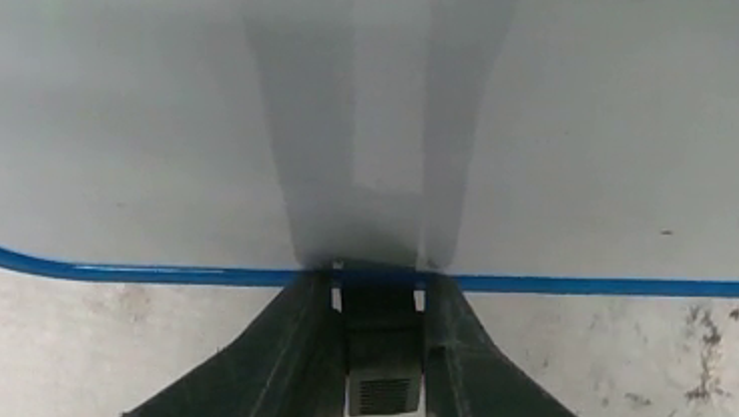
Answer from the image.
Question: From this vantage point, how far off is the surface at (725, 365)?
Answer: About 0.181 metres.

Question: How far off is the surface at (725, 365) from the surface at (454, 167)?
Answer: ~0.094 metres

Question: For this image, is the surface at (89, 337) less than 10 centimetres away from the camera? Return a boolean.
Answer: false

